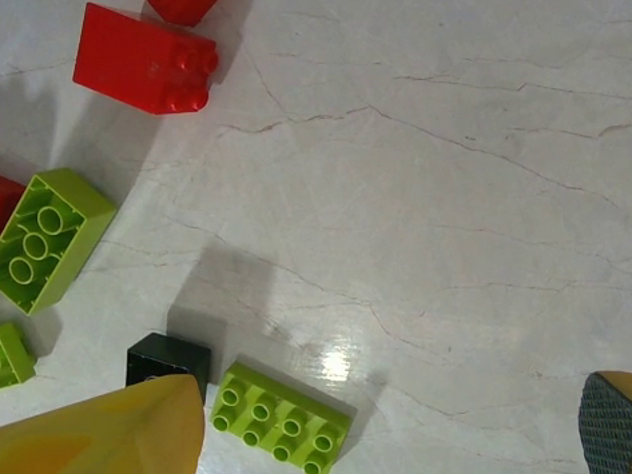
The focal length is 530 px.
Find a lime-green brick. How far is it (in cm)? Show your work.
Pixel: (59, 222)
Opposite edges: (11, 299), (84, 179)
Span in pixels = sqrt((84 - 11)^2 + (299 - 179)^2) = 140 px
Actual span ≈ 6.8 cm
Distance from the camera = focal length * actual span / span in pixels = 530 * 6.8 / 140 = 25.7 cm
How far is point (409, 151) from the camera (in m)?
0.216
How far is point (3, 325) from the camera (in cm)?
27.8
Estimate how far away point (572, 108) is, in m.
0.200
